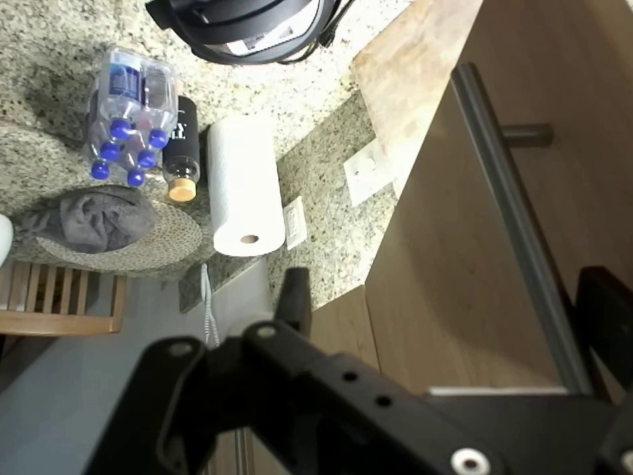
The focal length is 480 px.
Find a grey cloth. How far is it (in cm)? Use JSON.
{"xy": [104, 221], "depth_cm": 107.1}
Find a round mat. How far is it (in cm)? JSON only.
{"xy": [183, 238], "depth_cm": 130.6}
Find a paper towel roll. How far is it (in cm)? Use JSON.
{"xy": [244, 179], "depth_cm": 104.1}
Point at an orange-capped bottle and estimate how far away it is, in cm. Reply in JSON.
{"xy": [182, 148], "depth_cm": 97.6}
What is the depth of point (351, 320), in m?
0.557
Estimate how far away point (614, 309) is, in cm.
13.6
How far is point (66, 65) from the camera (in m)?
0.893
